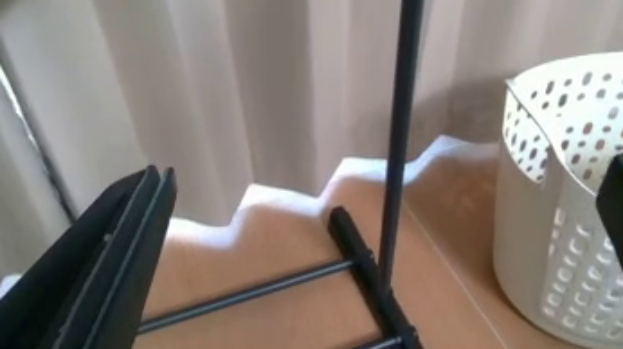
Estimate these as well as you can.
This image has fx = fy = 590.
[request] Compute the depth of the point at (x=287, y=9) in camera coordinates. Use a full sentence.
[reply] In this image, the depth of the point at (x=287, y=9) is roughly 0.821 m.
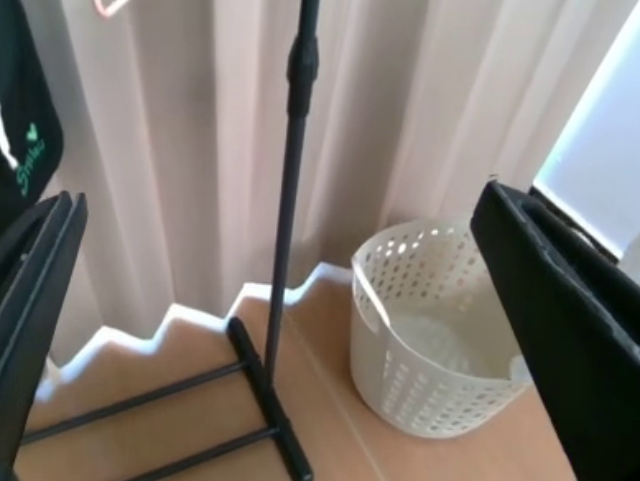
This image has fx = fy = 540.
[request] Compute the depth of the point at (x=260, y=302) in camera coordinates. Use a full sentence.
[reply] In this image, the depth of the point at (x=260, y=302) is roughly 1.367 m.
